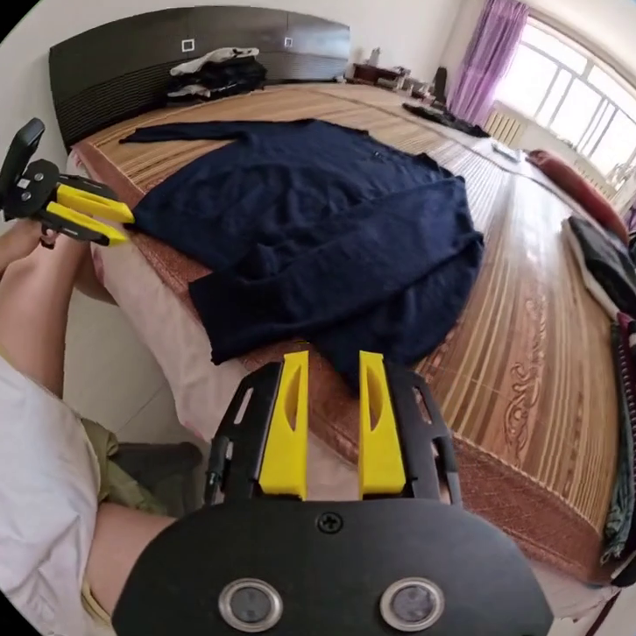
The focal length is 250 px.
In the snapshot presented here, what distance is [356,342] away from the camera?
31.7 centimetres

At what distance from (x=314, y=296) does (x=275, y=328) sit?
74 millimetres

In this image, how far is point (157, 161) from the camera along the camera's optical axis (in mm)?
590

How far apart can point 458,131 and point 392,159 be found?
119.9cm

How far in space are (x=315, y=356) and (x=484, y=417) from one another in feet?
0.766

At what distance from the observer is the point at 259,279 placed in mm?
362

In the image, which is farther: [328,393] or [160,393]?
[160,393]

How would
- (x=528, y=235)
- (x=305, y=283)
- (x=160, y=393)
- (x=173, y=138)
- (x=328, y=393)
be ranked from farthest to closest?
(x=160, y=393)
(x=173, y=138)
(x=528, y=235)
(x=305, y=283)
(x=328, y=393)

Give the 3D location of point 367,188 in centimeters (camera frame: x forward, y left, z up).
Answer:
(56.4, -12.0, 32.5)

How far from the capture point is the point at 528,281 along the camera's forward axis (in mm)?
402

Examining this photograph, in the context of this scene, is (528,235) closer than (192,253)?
No

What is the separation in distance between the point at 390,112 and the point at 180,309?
158.0 centimetres

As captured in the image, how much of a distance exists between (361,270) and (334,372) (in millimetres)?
173

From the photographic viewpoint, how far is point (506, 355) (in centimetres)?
30.2

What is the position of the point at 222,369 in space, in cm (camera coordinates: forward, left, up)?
(30.9, 12.6, -6.7)

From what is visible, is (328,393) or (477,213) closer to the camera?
(328,393)

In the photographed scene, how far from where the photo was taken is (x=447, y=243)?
46.5cm

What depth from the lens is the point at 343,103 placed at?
112.7 centimetres

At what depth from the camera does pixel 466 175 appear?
2.442 feet

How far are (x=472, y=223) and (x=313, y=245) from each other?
0.426 m

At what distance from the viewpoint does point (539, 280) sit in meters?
0.405

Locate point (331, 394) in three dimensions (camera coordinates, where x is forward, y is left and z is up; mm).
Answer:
(287, -16, -92)

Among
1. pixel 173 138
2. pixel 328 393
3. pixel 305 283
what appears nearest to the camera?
pixel 328 393
